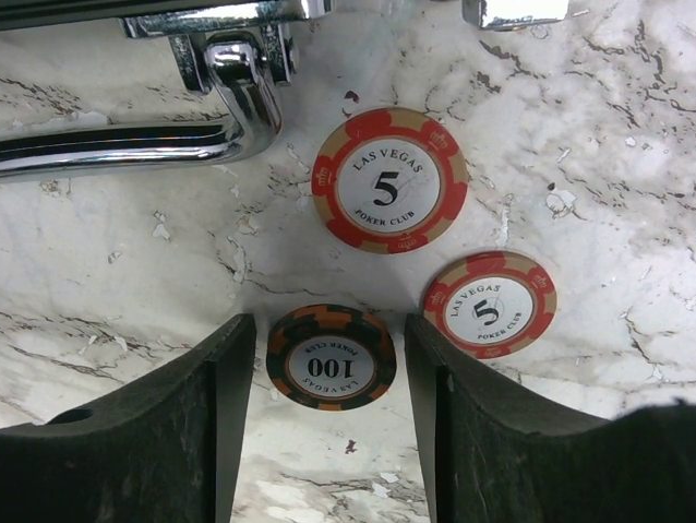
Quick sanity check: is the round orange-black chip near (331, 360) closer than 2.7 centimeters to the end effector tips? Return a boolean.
True

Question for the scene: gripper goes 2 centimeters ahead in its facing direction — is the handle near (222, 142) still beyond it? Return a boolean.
False

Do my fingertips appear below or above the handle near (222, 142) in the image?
Below

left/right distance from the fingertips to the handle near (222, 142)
2.4 centimeters to the left

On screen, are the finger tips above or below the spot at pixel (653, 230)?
Below

